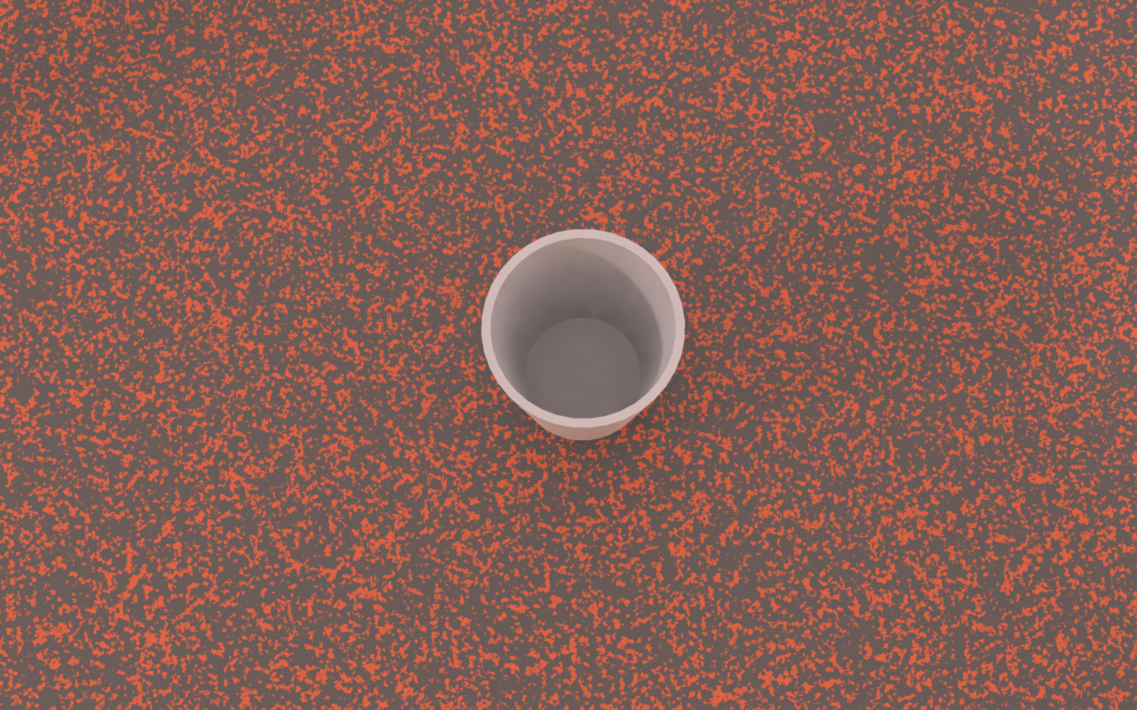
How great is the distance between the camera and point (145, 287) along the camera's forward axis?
1.008m

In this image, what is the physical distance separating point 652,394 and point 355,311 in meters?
0.140

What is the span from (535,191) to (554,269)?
71mm

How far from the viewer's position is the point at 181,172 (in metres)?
1.017

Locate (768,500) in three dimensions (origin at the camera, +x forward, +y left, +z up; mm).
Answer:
(991, -71, -52)

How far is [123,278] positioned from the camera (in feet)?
3.309

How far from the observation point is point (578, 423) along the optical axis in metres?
0.915

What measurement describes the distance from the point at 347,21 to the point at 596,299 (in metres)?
0.145

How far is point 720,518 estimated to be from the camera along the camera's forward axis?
3.248ft

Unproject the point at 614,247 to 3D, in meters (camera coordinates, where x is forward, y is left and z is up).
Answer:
(0.931, -0.015, 0.036)

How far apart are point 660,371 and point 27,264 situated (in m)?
0.241

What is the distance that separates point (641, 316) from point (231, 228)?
157 millimetres

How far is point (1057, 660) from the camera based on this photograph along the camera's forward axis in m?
0.979

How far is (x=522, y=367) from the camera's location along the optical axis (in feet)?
3.251

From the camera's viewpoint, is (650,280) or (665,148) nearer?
(650,280)

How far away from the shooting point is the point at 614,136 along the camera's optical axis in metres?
1.019

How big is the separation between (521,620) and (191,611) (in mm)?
117

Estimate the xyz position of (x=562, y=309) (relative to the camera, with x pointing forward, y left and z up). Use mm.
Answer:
(989, 2, 16)

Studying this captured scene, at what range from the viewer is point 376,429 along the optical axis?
3.271 feet
